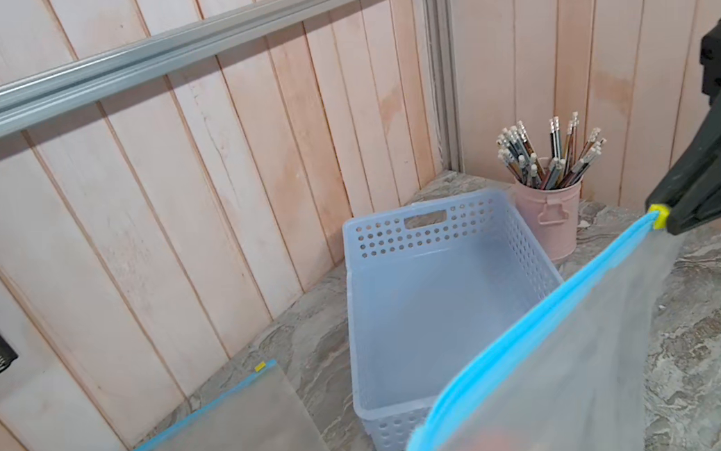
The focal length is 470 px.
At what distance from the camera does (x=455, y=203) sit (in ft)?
2.246

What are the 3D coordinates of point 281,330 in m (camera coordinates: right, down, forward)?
(-0.107, 0.138, 0.673)

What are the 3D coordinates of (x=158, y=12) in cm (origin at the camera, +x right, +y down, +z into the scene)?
(-20.4, -20.5, 50.6)

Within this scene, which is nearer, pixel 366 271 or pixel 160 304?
pixel 160 304

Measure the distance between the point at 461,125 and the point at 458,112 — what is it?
2.5cm

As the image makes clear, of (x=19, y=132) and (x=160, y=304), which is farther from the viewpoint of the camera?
(x=160, y=304)

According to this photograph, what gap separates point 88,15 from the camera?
46.3 centimetres

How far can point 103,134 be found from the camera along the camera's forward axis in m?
0.484

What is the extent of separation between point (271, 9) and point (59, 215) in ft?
0.971

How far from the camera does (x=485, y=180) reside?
871 mm

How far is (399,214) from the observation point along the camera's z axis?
2.249 ft

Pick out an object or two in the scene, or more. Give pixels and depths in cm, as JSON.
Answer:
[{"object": "pencil cup", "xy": [548, 226], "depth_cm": 62.9}]

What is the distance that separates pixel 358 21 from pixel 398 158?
8.87 inches

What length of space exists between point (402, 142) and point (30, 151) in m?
0.528

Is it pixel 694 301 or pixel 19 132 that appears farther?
pixel 694 301

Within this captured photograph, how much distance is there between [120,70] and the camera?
463 millimetres

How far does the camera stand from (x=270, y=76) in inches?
23.91

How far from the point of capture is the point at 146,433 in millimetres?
570
